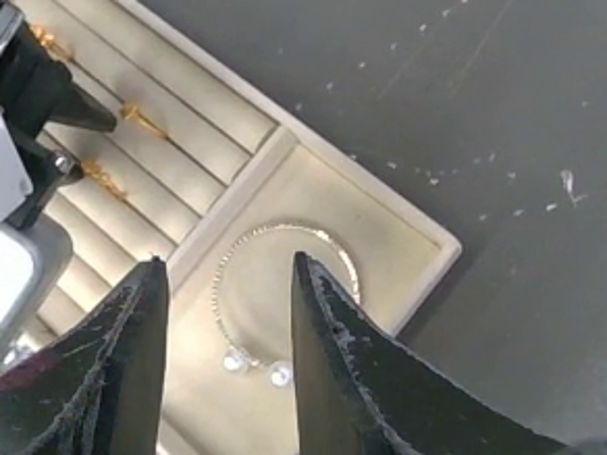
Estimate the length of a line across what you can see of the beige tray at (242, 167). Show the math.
True span ≈ 13.4 cm
Edges: (44, 344), (247, 83)
Apparent span = √((247 - 44)² + (344 - 83)²) = 331 px
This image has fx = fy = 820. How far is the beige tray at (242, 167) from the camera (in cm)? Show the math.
Distance from the camera = focal length × true span / apparent span = 820 × 13.4 / 331 = 33.2 cm
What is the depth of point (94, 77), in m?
0.350
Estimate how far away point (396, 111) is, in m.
0.323
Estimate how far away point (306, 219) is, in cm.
32.1
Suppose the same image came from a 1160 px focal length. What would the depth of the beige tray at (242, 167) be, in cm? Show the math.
Distance from the camera = focal length × true span / apparent span = 1160 × 13.4 / 331 = 47.0 cm
